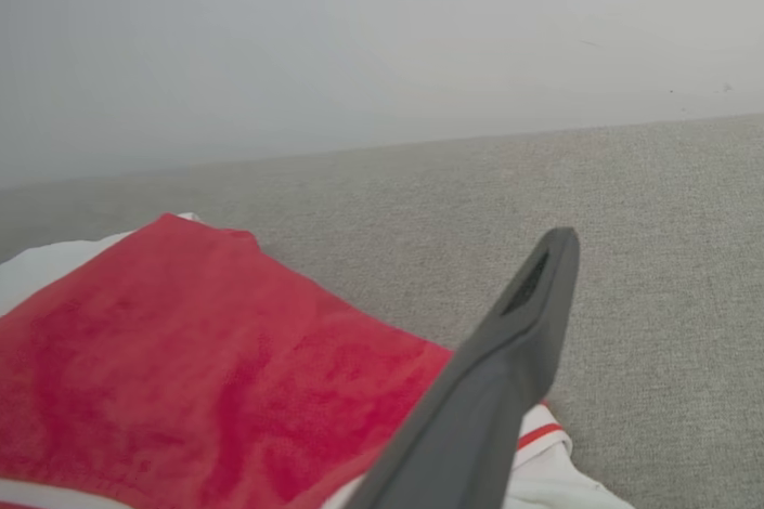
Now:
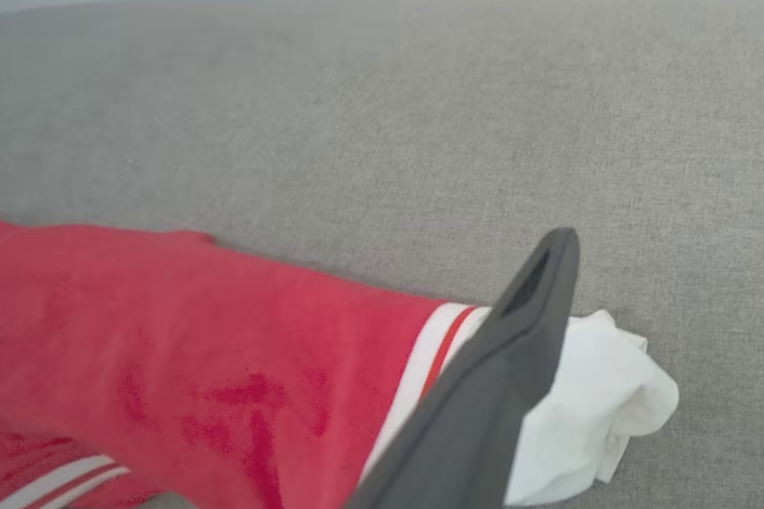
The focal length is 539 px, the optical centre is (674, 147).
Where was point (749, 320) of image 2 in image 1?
[667, 375]
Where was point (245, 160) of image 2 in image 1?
hidden
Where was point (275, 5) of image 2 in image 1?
[182, 168]
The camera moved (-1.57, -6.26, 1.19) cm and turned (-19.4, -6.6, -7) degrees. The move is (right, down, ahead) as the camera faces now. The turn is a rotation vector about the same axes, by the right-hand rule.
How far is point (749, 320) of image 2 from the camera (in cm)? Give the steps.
In image 1: (667, 375)
Lens distortion: small
With the camera's turn undone = (667, 375) rotated by (19.4, 6.6, 7) degrees = (713, 182)
Disparity in y = 182 − 320 = -138 px
Pixels from centre = 182 − 147 = 35 px
Depth = (focal length × move down − pixels from centre × move ahead) / disparity = (539 × (-6.26) − 35 × 1.19) / (-138) = (-3374.14 − 41.65) / (-138) = -3415.79 / (-138) = 24.8 cm
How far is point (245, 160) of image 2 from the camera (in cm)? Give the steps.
In image 1: hidden, so can't triangulate
Depth ≈ 31.2 cm
